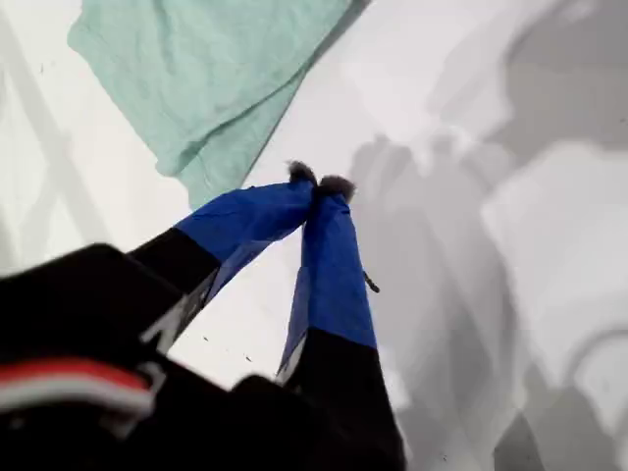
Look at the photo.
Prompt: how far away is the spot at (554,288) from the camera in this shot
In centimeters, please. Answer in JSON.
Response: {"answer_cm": 19}

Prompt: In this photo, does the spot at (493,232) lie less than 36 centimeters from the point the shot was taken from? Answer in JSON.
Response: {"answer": true}

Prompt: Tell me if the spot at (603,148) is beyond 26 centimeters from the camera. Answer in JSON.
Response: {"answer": false}

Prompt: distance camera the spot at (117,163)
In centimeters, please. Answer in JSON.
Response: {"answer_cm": 36}

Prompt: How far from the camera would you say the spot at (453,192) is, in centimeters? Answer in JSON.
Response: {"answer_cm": 21}

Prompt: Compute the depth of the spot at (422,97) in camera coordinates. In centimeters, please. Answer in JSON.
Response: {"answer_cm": 21}

